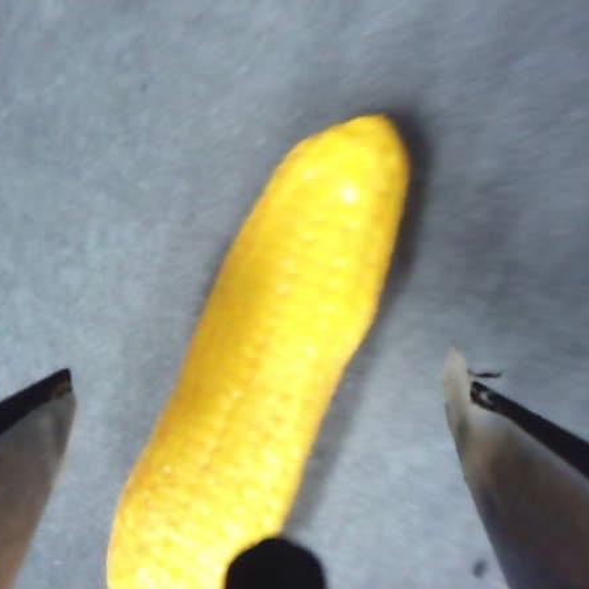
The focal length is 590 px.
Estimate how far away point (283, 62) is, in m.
0.162
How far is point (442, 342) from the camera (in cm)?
16.0
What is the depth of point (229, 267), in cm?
15.1
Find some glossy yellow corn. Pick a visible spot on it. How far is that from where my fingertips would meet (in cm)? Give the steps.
Where the fingertips would meet: at (264, 386), depth ≈ 13.4 cm
Glossy yellow corn: at (212, 484), depth ≈ 13.6 cm
Forward = object depth - fingertip depth = 13.6 - 13.4 = 0.2 cm
Right of the fingertips ≈ -1.2 cm
Down from the fingertips ≈ 2.3 cm
Distance = √(forward² + right² + down²) = √(0.2² + (-1.2)² + 2.3²) = 2.6 cm
